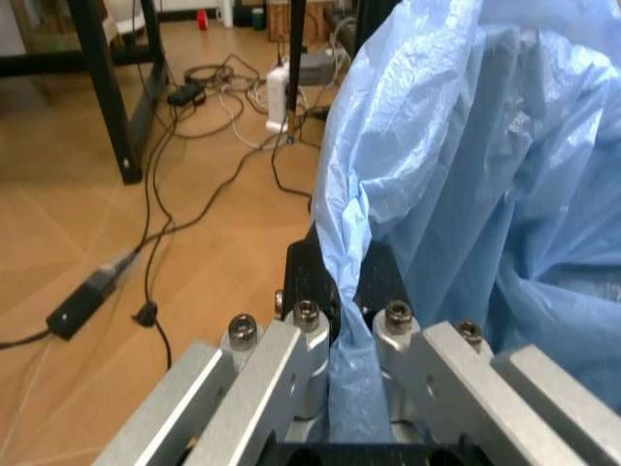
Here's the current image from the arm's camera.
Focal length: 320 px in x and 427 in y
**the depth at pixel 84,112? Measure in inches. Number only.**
53.3

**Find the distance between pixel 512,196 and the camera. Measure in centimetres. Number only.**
14.3

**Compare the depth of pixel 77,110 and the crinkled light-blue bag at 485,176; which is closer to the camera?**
crinkled light-blue bag at 485,176

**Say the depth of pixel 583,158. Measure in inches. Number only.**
5.2

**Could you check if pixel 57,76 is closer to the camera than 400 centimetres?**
Yes

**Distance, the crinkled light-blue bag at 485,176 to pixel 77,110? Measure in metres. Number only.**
1.687

